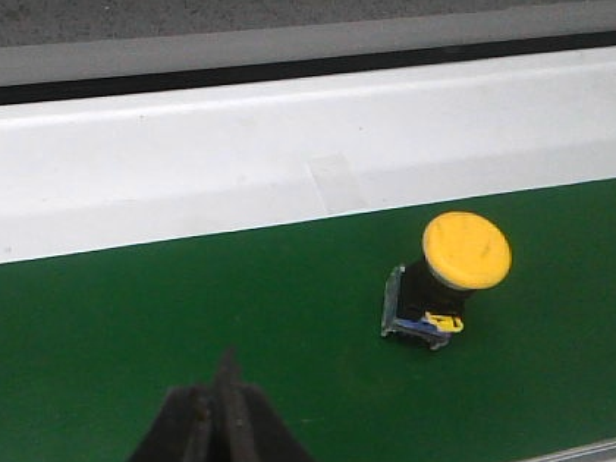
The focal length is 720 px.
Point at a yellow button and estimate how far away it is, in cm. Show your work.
Pixel: (465, 250)
Opposite edges: (424, 250), (509, 250)
Span in the image = 509 - 424 = 85 px
Actual span ≈ 3.6 cm
Depth = focal length * actual span / span in the image = 720 * 3.6 / 85 = 30.5 cm
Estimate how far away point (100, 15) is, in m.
0.444
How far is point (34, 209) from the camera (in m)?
0.458
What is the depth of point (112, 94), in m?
0.527
